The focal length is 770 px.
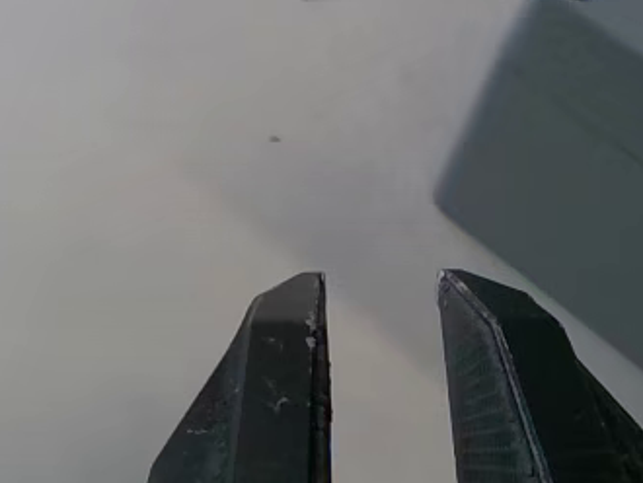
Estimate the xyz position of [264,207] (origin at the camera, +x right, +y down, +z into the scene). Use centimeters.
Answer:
(-1.1, -0.7, 14.8)

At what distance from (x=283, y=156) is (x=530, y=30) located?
0.058m

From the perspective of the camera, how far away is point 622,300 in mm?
139

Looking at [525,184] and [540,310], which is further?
[525,184]

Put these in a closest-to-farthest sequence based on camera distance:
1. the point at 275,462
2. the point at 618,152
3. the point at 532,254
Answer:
the point at 275,462 < the point at 618,152 < the point at 532,254

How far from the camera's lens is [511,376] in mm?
71

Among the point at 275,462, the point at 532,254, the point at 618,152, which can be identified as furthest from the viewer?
the point at 532,254

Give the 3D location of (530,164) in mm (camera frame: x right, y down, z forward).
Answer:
(36, -13, 131)

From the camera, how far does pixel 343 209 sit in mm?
151

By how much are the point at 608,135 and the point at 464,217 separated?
0.126ft

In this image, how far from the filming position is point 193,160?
0.150 meters

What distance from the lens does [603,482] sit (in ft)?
0.204

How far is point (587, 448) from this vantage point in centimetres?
6.4

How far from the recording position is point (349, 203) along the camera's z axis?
0.498 feet

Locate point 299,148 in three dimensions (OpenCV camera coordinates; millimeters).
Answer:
(-5, -19, 156)

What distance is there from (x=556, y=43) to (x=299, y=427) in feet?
0.243

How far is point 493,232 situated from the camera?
0.148 metres

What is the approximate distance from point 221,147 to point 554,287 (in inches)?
2.77

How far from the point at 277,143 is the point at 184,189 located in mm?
22

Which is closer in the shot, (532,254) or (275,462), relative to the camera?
(275,462)

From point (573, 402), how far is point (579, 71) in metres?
0.061

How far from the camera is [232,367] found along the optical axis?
0.075 metres

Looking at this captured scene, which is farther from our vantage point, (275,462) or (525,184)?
(525,184)
